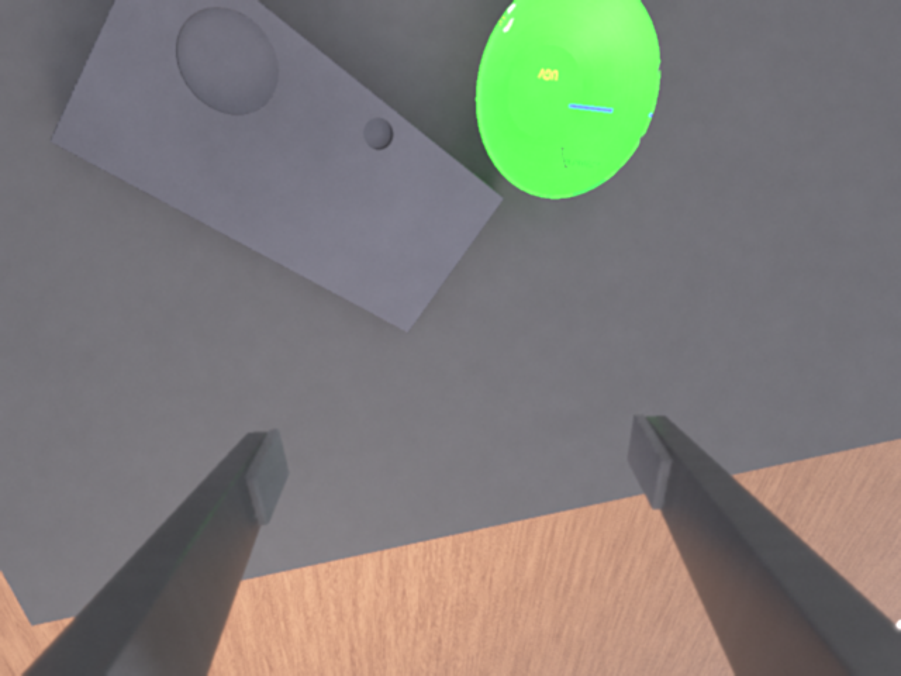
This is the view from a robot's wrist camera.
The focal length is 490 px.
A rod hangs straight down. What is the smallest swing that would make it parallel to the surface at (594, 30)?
47°.
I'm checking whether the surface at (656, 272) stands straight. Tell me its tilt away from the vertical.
90°.
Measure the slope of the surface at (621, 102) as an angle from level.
46°.
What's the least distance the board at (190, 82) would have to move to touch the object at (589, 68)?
15 mm.
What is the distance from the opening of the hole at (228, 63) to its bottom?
3 mm.
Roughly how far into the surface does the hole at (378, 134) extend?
7 mm.
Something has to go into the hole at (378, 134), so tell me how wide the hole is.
15 mm.
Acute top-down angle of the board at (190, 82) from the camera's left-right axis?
38°.
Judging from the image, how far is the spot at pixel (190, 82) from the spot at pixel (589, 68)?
208 mm.
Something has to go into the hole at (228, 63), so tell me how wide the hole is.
42 mm.
